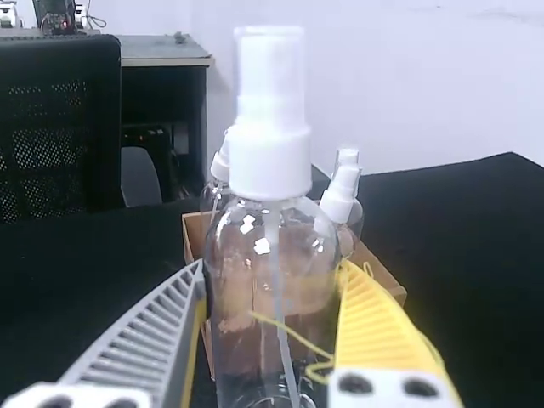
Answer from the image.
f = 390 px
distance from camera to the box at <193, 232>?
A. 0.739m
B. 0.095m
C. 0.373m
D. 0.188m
C.
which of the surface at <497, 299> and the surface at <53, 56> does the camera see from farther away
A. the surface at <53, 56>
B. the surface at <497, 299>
A.
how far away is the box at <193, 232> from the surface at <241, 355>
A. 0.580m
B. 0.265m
B.
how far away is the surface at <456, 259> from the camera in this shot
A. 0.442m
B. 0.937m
A.
